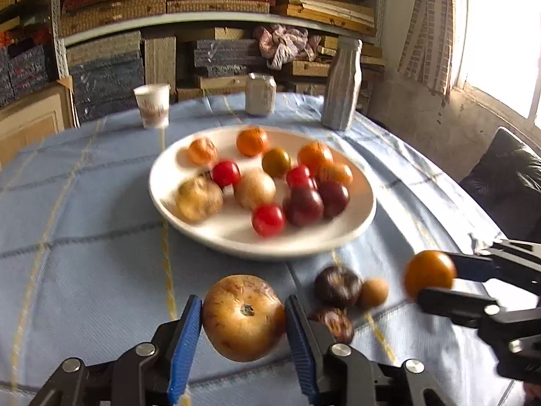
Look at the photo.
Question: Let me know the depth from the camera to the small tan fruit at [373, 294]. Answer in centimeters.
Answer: About 18 centimeters.

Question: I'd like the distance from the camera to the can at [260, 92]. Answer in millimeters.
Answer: About 460 millimeters.

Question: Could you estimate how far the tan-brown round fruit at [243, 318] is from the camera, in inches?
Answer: About 4 inches.

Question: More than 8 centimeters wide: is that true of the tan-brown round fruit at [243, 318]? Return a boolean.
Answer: False

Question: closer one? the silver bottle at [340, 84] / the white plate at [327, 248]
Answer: The white plate.

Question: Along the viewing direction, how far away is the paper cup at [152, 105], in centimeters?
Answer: About 41 centimeters.

